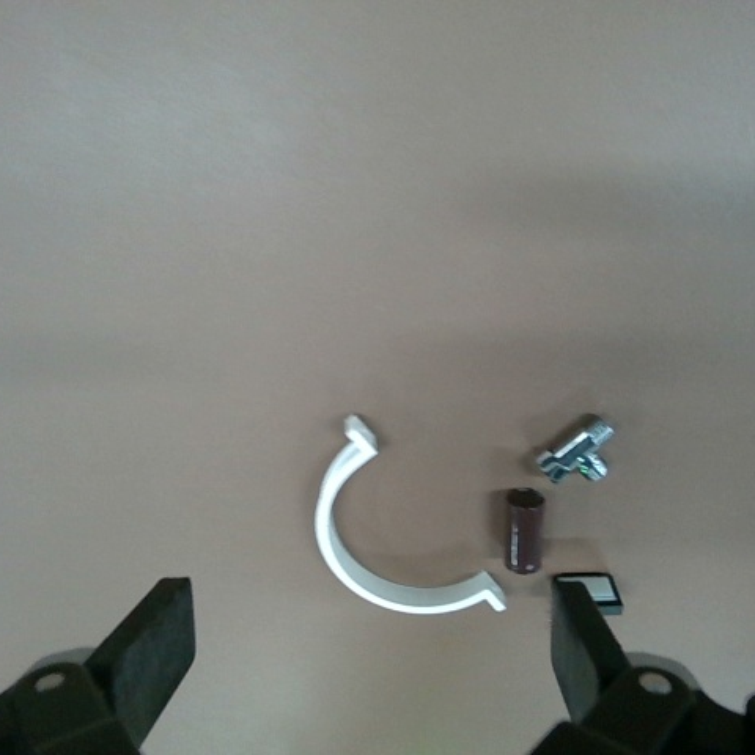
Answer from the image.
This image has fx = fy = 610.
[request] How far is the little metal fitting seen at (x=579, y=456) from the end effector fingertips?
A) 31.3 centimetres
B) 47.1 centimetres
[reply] A
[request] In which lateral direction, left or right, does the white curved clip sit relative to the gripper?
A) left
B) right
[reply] B
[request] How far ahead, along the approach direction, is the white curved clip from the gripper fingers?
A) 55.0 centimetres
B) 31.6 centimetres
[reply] B
